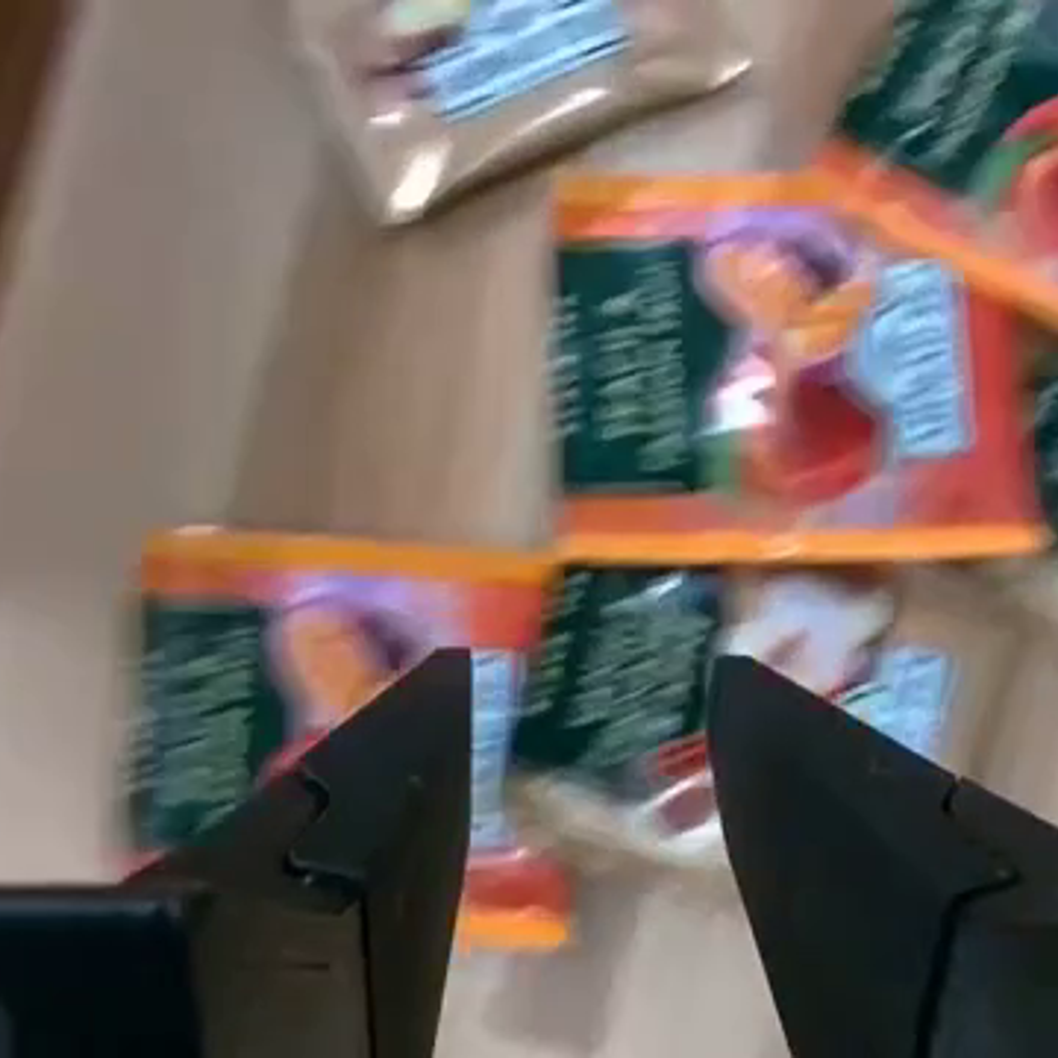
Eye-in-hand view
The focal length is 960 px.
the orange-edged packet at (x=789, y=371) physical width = 75 mm
